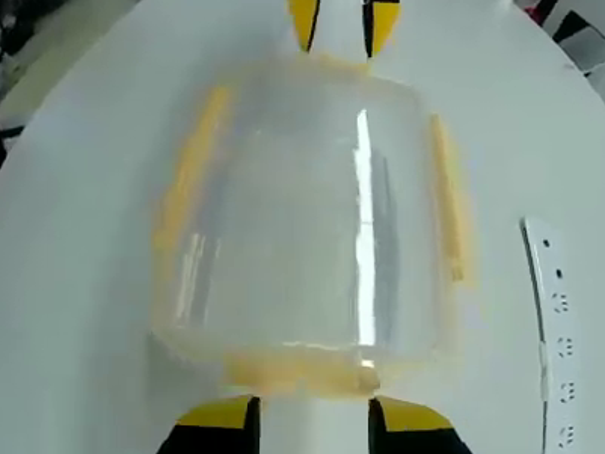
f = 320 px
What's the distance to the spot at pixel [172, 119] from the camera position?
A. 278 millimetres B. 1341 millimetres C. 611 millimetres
A. 278 millimetres

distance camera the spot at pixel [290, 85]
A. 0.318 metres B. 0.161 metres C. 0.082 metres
A. 0.318 metres

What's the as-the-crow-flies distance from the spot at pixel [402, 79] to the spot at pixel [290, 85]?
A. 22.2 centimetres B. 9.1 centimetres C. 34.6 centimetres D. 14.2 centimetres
D. 14.2 centimetres

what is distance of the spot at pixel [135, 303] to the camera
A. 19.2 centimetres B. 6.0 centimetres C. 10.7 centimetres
A. 19.2 centimetres

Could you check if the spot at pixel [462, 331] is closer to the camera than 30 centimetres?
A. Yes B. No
A. Yes

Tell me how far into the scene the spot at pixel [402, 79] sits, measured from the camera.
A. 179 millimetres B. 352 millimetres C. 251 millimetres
B. 352 millimetres

